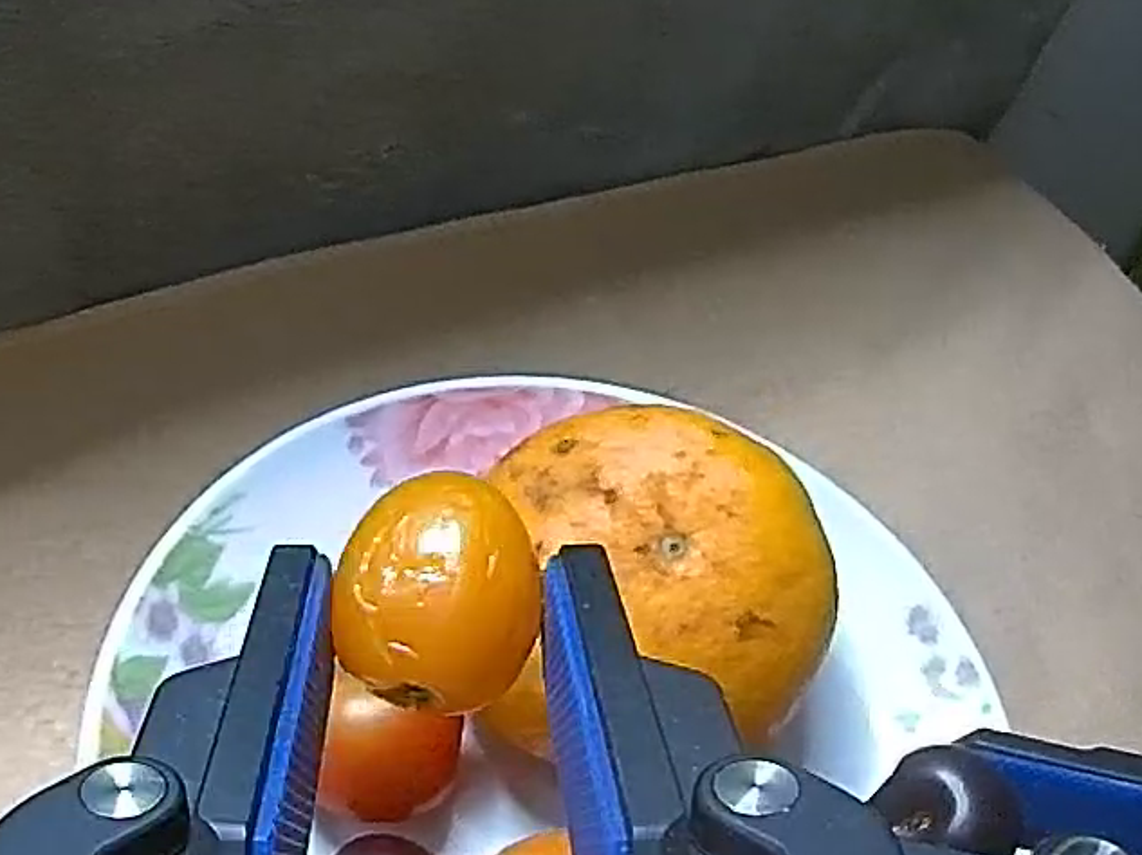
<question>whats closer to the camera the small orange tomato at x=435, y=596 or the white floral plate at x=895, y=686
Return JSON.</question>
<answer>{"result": "small orange tomato"}</answer>
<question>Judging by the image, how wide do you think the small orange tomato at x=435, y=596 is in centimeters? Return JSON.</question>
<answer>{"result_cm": 2.2}</answer>
